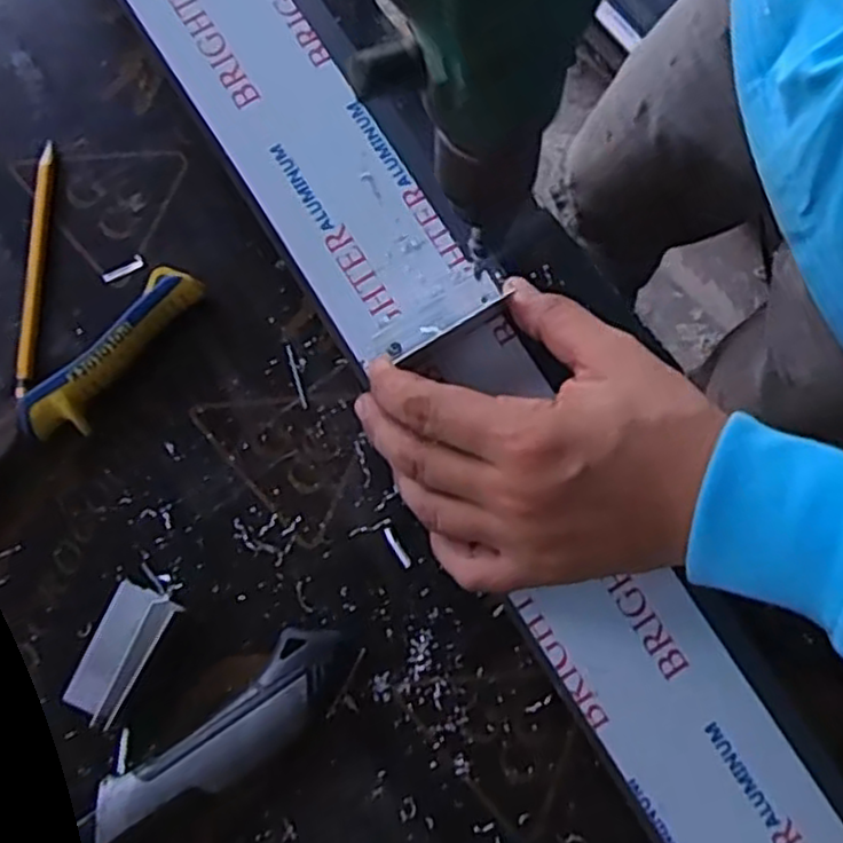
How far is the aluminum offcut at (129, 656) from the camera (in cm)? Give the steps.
Edge pixels: (157, 579), (76, 709)
Actual span parallel to the image plane: about 7.0 cm
Span in pixels = sqrt((157 - 76)^2 + (709 - 579)^2) = 153 px
Focal length: about 830 px
Depth = focal length * actual span / span in pixels = 830 * 7.0 / 153 = 38.0 cm
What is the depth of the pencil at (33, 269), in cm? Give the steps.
Edge pixels: (48, 141), (22, 395)
Actual span parallel to the image plane: about 13.1 cm
Span in pixels = sqrt((48 - 22)^2 + (395 - 141)^2) = 255 px
Depth = focal length * actual span / span in pixels = 830 * 13.1 / 255 = 42.6 cm
